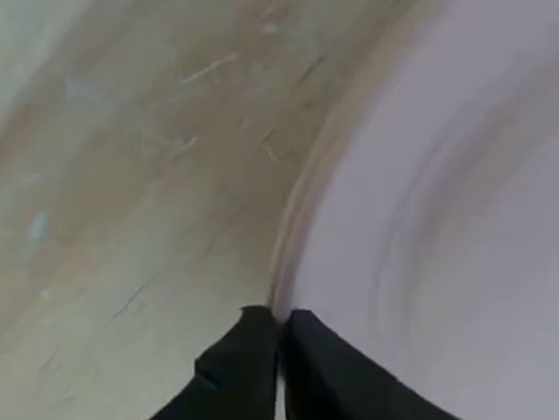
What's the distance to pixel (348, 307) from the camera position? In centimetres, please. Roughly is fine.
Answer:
13 cm
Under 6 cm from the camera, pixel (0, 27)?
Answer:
no
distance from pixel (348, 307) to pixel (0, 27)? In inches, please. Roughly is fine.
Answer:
4 in
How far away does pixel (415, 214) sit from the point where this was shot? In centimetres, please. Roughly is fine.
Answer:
13 cm
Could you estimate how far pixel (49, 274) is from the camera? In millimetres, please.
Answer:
127 mm
